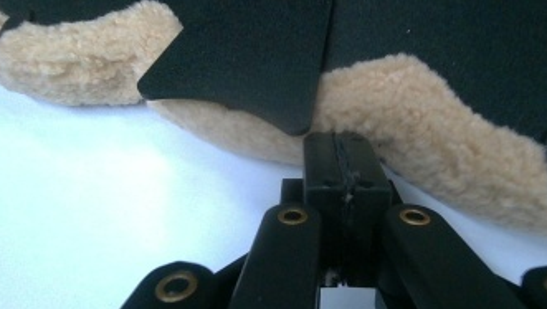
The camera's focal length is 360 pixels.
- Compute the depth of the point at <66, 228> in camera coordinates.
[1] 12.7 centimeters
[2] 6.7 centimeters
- 1
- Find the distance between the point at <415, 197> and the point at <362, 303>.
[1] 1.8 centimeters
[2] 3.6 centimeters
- 2
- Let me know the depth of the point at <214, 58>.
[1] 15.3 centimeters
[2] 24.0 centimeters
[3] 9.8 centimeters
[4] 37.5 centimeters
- 3
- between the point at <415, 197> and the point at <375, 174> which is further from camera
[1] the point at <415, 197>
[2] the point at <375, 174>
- 1
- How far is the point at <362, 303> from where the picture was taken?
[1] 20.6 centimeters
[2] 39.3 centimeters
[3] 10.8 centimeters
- 3
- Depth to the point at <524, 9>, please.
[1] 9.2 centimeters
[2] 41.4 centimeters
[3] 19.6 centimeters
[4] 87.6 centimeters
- 1
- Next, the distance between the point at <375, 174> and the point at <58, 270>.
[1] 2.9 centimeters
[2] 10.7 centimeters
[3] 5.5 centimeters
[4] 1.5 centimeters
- 2
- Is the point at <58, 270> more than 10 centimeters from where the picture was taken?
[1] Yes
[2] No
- 1
